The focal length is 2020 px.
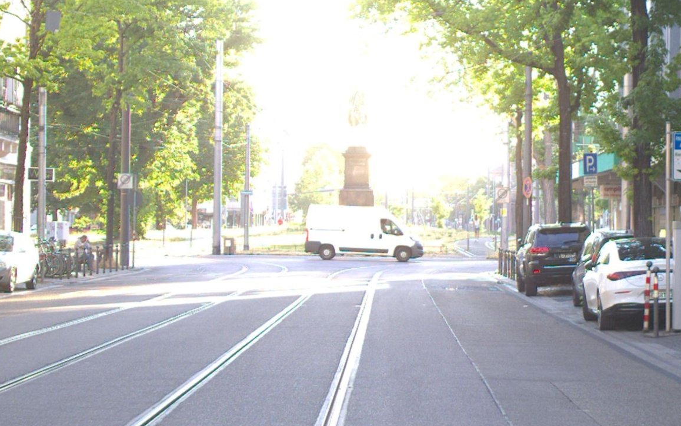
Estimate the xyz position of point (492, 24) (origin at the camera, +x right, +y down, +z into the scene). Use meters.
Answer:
(4.16, -5.13, 55.13)

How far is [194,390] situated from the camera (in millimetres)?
18744

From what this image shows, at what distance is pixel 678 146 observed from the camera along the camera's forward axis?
38005 mm

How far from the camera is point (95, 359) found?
22912 mm

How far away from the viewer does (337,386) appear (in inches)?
768

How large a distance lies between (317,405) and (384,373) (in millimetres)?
3837

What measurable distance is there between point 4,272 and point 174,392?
25523mm

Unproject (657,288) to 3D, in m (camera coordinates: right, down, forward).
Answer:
(5.06, 1.20, 32.03)

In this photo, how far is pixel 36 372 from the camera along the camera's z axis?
20.7 metres

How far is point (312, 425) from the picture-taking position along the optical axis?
15.7 meters

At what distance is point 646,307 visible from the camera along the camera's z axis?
3222 cm

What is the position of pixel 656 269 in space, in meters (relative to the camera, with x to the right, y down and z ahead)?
(5.06, 0.89, 32.12)

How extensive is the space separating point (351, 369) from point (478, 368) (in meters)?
1.56

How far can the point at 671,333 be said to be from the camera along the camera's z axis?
99.6 feet

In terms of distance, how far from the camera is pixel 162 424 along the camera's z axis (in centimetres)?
1550
